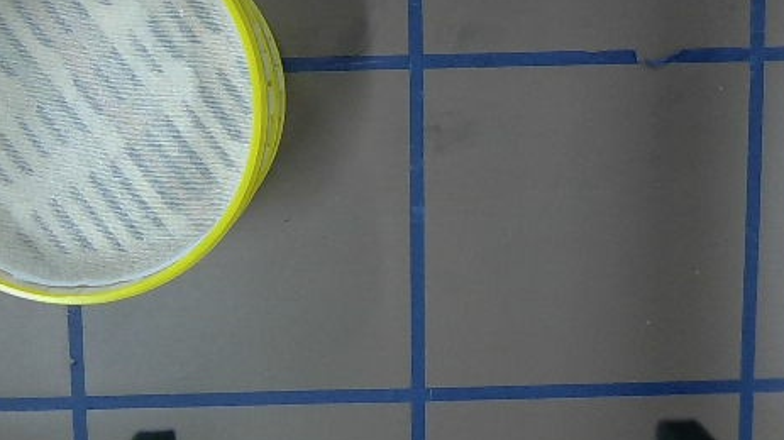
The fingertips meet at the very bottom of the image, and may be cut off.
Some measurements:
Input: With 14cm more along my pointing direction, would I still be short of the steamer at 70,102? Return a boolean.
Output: True
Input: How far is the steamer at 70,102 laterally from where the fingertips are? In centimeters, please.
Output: 17.9cm left.
